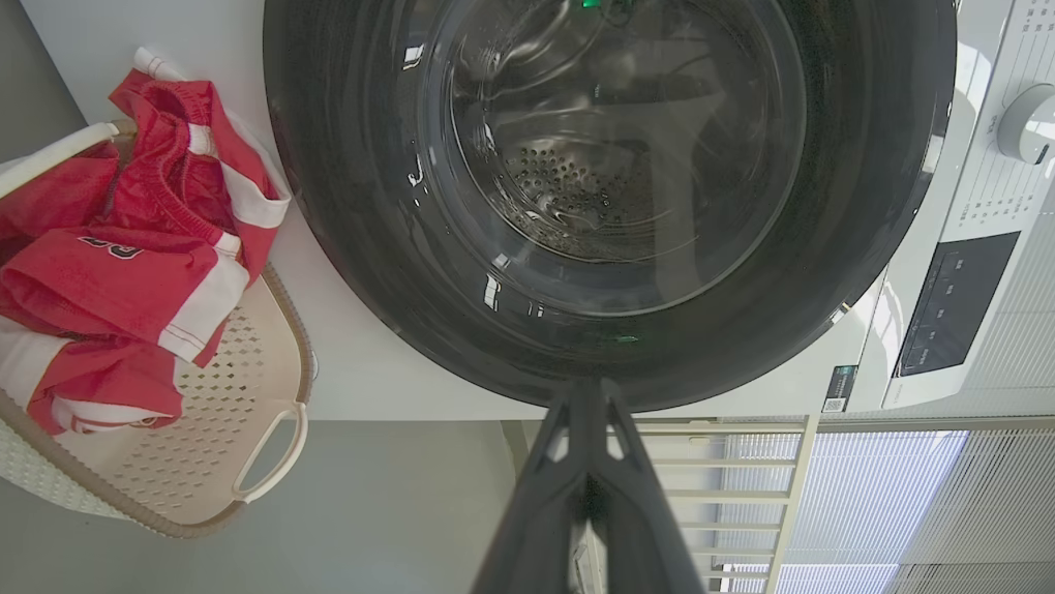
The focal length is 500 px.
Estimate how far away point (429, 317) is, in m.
0.438
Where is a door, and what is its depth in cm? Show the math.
Pixel: (359, 208)
Edge pixels: (293, 181), (926, 181)
Size in the image = 926 − 293 = 633 px
True size ≈ 45.6 cm
Depth = focal length × true size / size in the image = 500 × 45.6 / 633 = 36.0 cm
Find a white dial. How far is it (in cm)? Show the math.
Pixel: (1032, 122)
Edge pixels: (1026, 162), (1051, 85)
Size in the image = √((1051 − 1026)² + (162 − 85)²) = 81 px
True size ≈ 5.5 cm
Depth = focal length × true size / size in the image = 500 × 5.5 / 81 = 34.0 cm
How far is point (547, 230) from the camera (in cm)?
45.3
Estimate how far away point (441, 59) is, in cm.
37.7
